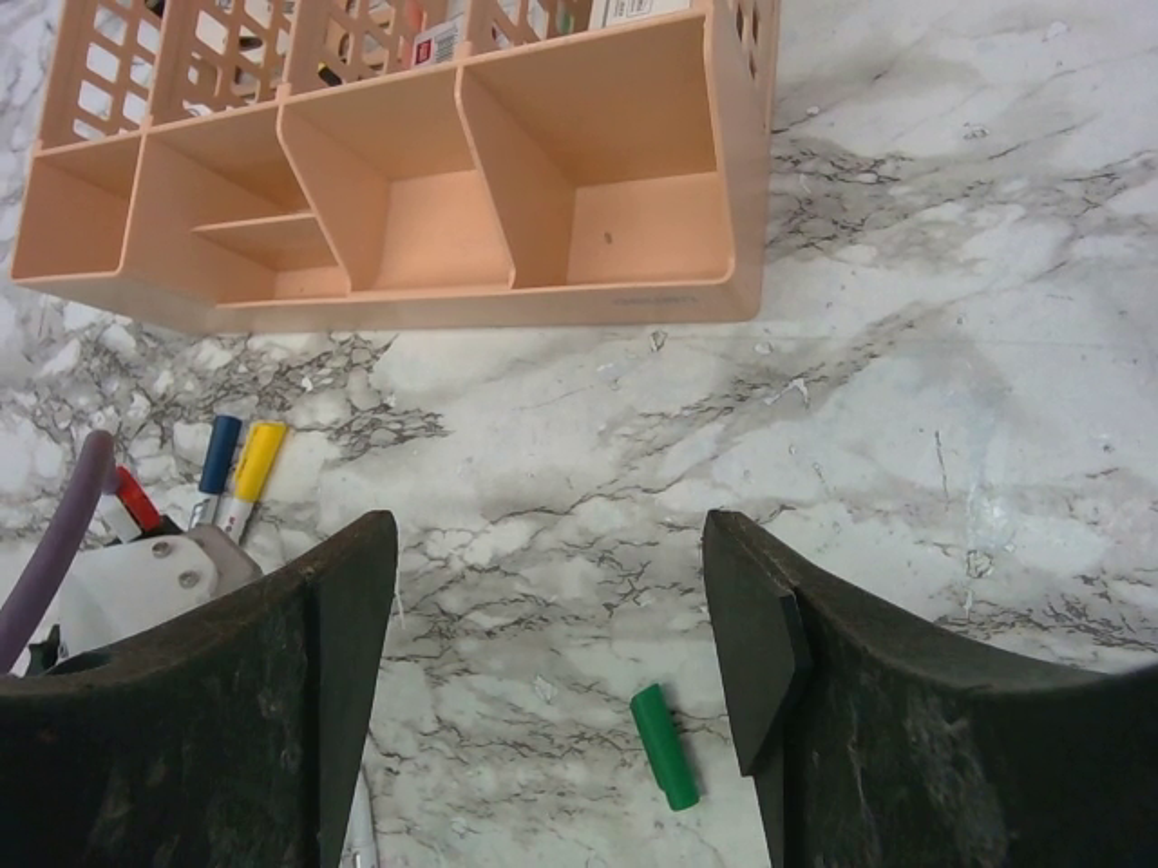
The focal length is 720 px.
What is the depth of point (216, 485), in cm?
36.4
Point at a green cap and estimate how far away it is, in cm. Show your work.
Position in the image: (664, 745)
Opposite edges: (642, 690), (686, 809)
Size in pixels = √((686 − 642)² + (809 − 690)²) = 127 px
Real size ≈ 4.1 cm
Distance = focal length × real size / size in pixels = 720 × 4.1 / 127 = 23.2 cm
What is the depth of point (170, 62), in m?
0.301
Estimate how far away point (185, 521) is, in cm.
37.9
